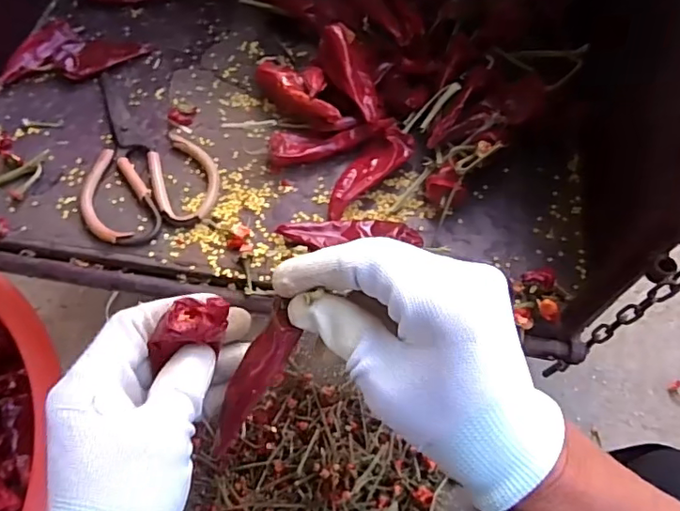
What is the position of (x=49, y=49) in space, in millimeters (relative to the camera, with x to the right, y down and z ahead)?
(-273, -193, 510)

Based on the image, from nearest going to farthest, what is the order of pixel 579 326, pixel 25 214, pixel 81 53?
pixel 579 326, pixel 25 214, pixel 81 53

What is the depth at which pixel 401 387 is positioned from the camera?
0.222 metres

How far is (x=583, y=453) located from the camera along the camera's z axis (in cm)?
24.5

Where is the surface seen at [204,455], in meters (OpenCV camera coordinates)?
(-0.181, 0.266, 0.725)

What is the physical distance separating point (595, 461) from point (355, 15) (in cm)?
40.9

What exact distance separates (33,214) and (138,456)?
300 mm

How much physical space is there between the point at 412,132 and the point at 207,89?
20.0cm

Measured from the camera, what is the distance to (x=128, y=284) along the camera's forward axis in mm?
423

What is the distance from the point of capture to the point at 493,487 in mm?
223

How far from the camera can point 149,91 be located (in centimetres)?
50.5

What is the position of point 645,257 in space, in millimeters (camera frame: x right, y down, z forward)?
(170, 1, 303)

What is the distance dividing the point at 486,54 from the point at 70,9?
420mm

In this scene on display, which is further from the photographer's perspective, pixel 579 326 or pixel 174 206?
pixel 174 206

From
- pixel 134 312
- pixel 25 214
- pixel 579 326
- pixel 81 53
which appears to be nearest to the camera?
pixel 134 312

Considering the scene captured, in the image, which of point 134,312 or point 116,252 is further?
point 116,252

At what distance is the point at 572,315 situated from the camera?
39.2 centimetres

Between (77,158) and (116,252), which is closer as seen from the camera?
(116,252)

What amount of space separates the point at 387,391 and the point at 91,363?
13.2 cm

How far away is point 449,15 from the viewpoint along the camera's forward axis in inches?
19.31

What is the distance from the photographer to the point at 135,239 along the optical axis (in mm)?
428

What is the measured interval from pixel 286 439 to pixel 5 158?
47.2 cm

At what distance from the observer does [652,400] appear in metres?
0.796
